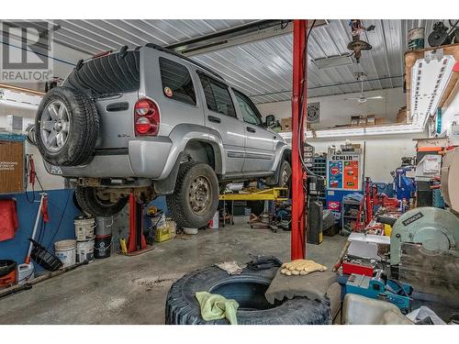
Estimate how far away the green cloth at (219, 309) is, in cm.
172.9
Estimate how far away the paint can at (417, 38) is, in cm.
252.3
